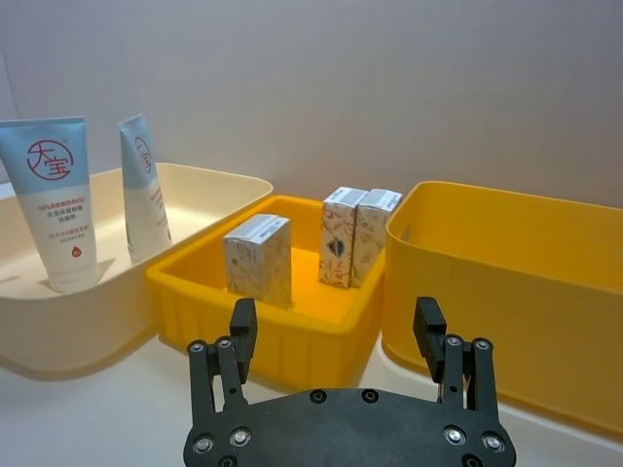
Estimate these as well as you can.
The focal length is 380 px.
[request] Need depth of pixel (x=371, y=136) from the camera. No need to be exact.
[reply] approximately 18 in
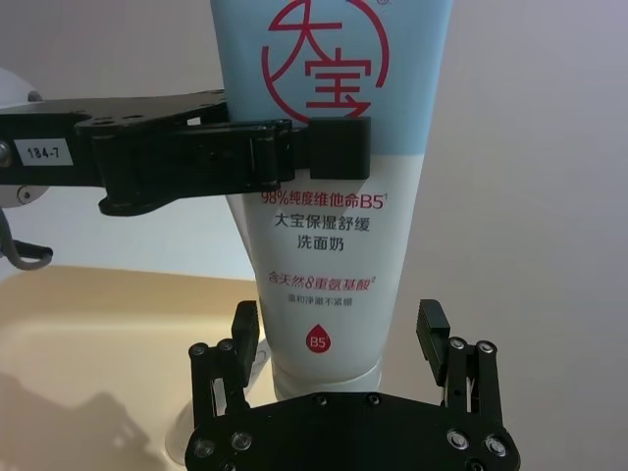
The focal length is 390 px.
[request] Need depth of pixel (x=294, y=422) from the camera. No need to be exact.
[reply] approximately 4 in
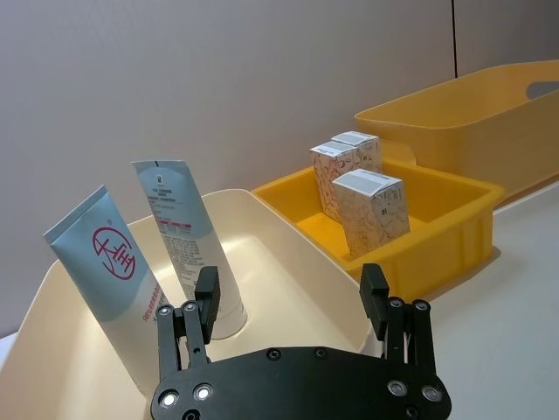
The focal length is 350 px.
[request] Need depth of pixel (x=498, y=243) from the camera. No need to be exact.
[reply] approximately 14 in
